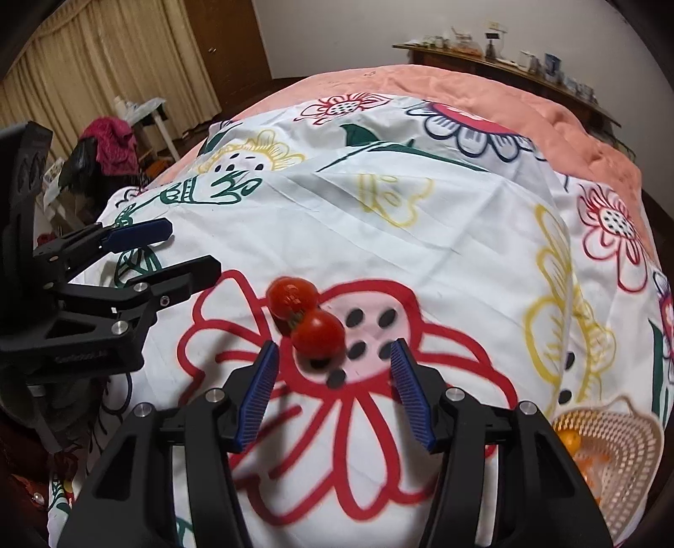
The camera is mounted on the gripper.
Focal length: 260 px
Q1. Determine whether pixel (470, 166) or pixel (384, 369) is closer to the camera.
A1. Pixel (384, 369)

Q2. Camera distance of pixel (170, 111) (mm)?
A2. Roughly 2044 mm

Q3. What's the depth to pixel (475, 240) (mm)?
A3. Roughly 161 mm

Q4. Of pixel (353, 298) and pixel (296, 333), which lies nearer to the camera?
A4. Pixel (296, 333)

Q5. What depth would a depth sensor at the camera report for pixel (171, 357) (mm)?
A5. Roughly 146 mm

